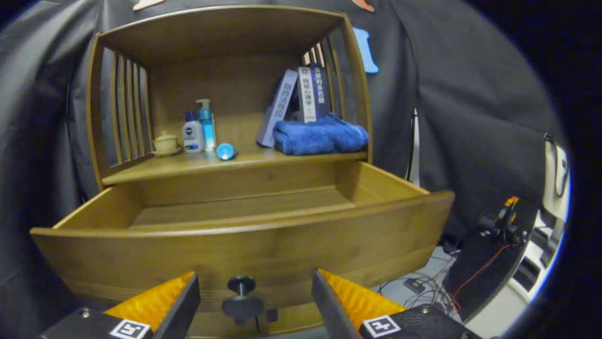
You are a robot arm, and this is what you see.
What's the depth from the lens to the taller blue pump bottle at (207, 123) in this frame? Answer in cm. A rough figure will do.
58 cm
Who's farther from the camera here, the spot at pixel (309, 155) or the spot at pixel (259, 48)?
The spot at pixel (259, 48)
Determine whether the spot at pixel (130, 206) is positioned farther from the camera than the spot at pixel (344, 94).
No
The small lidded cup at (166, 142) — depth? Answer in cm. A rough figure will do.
52 cm
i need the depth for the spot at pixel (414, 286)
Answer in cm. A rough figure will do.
73 cm
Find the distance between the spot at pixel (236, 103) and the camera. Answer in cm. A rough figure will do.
66 cm
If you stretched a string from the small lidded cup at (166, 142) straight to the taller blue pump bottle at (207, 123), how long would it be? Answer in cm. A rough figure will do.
14 cm
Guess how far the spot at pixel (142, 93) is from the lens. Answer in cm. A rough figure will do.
52 cm
